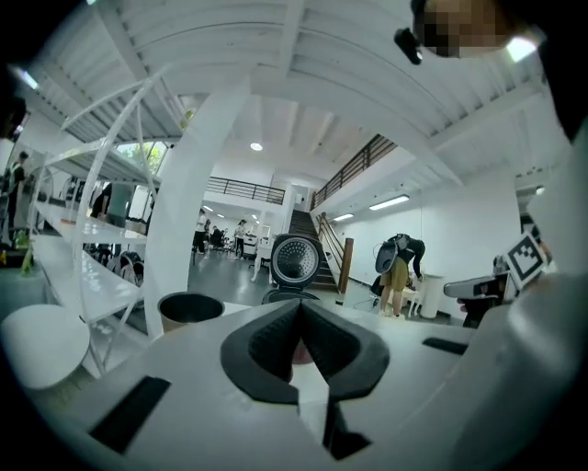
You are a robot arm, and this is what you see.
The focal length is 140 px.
1. please estimate depth for the lid seen at x=294, y=260
roughly 68.6 cm
2. What's the distance to the pot seen at x=190, y=308 from the camera position?
roughly 44.8 cm
3. The spot at pixel x=303, y=258 nearer to the lens than the spot at pixel x=212, y=288?
yes
4. How far from the camera would you say the spot at pixel x=371, y=217 is?
roughly 397.7 cm
5. For this image, is the camera closer to the spot at pixel x=198, y=154 or not, when compared with the spot at pixel x=390, y=125?
yes
6. distance from camera to the spot at pixel x=214, y=187?
roughly 552.6 cm
